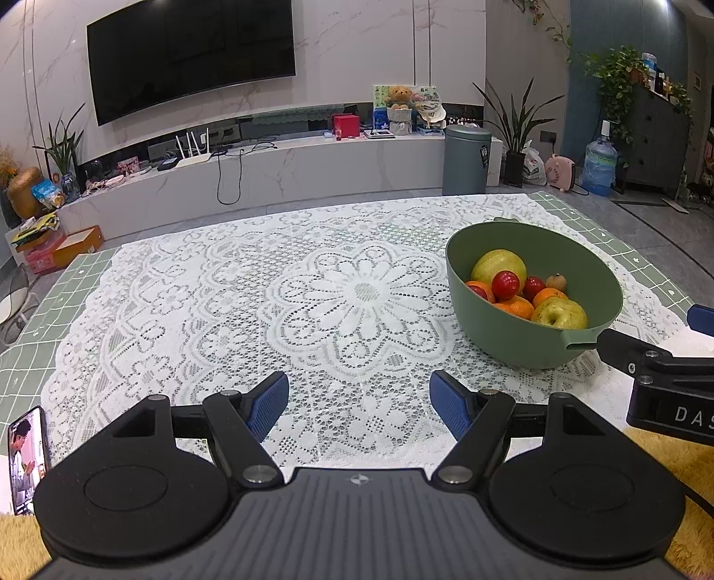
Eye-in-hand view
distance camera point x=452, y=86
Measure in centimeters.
I'd estimate 172.0 centimeters.
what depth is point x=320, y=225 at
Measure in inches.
I'd estimate 22.2 inches.
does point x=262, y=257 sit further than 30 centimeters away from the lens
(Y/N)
Y
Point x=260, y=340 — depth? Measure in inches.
Roughly 13.8 inches from the viewpoint.
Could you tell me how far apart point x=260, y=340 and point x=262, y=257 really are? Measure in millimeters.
Around 182 millimeters, point to point.
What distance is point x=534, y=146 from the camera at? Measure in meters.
2.044 meters.
